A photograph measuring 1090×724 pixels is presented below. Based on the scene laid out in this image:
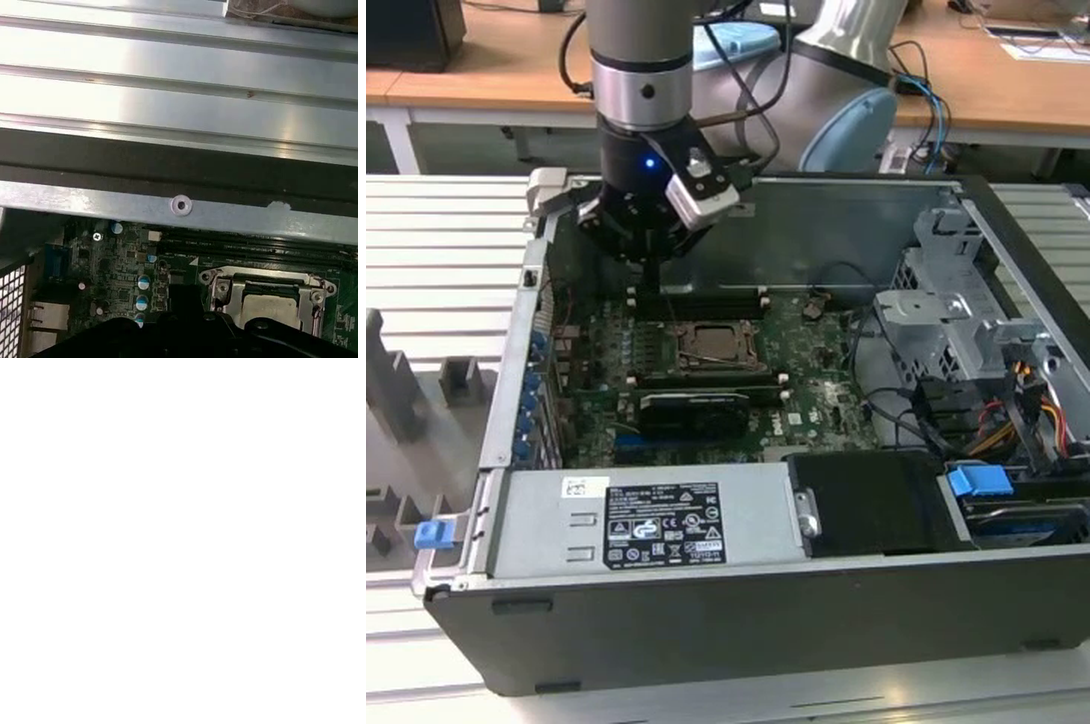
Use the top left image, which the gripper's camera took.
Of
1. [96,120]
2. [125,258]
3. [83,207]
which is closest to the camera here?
[83,207]

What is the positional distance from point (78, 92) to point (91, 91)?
0.034 feet

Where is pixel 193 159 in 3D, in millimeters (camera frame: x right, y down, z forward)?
(3, -4, 68)

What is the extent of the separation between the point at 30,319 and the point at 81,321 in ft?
0.13

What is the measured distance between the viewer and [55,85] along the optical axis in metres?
0.24

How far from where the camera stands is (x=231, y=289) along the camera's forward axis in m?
0.21

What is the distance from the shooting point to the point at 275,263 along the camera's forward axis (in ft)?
0.72

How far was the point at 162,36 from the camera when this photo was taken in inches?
9.61

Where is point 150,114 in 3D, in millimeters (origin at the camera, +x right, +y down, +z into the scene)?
(-24, -53, 243)

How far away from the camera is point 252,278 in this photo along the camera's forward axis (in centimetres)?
21.8

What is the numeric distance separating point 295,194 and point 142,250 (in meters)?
0.16

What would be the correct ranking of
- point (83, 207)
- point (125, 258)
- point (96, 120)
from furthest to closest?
point (96, 120)
point (125, 258)
point (83, 207)

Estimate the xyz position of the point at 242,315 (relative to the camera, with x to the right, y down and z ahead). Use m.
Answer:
(0.045, 0.097, 0.210)

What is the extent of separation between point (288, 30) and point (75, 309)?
0.901ft

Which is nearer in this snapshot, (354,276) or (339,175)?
(339,175)

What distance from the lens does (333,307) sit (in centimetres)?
22.3

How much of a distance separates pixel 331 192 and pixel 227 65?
0.663 feet

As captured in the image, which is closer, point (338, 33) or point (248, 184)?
point (248, 184)

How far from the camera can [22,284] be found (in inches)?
6.91

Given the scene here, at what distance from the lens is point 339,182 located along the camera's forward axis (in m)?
0.07

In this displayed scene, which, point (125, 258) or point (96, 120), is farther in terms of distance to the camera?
point (96, 120)

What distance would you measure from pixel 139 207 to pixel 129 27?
21.9 centimetres

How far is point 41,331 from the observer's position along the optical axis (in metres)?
0.18
